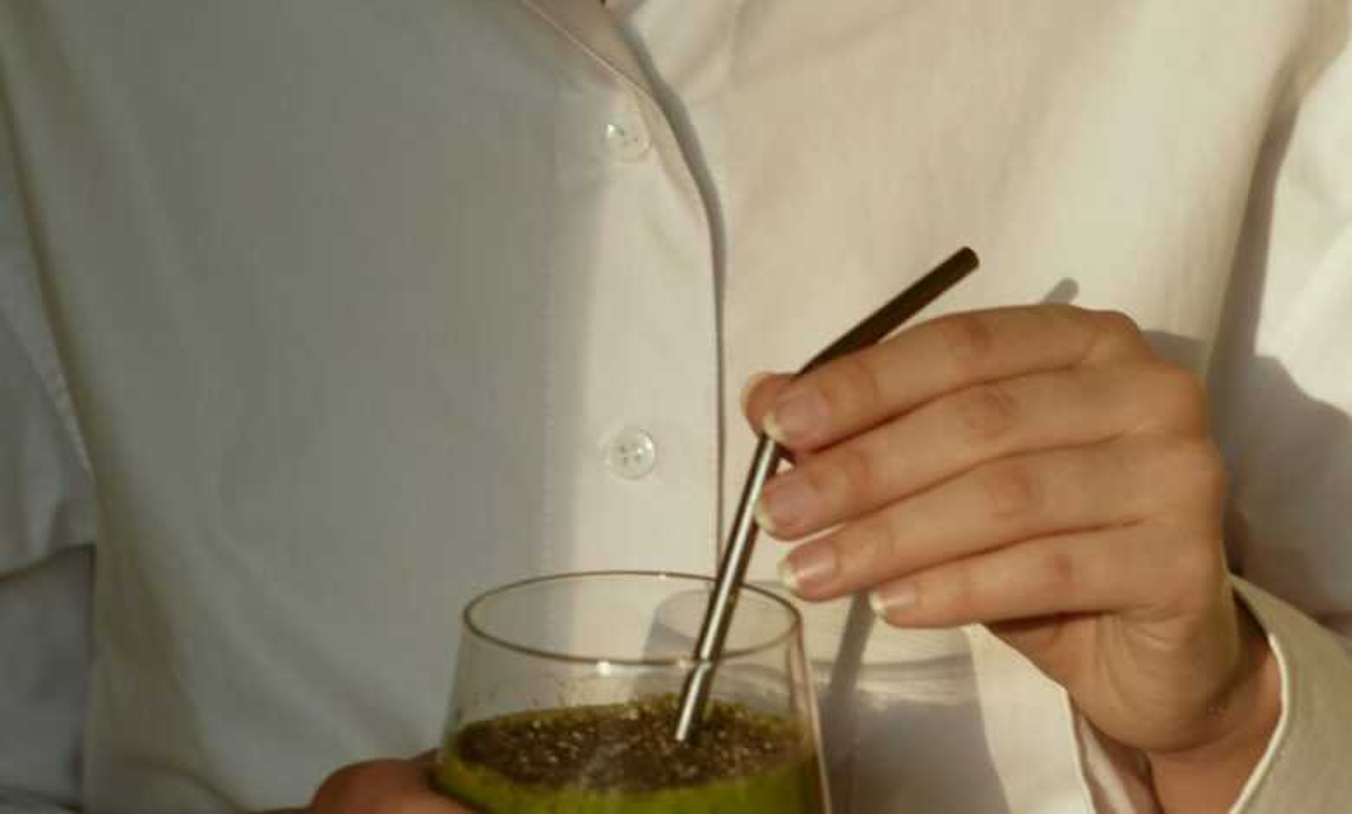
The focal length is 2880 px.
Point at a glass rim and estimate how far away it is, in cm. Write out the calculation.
Location: (611, 660)
Edge pixels: (461, 615), (801, 626)
Size in pixels = √((801 − 461)² + (626 − 615)²) = 340 px
Real size ≈ 7.0 cm
Depth = focal length × real size ÷ size in pixels = 2880 × 7.0 ÷ 340 = 59.3 cm
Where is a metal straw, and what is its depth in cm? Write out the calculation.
Location: (767, 470)
Edge pixels: (676, 736), (964, 248)
Size in pixels = √((964 − 676)² + (736 − 248)²) = 567 px
Real size ≈ 11.7 cm
Depth = focal length × real size ÷ size in pixels = 2880 × 11.7 ÷ 567 = 59.4 cm
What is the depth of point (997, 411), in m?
0.607
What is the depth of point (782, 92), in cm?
77.3
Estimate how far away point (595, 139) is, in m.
0.778
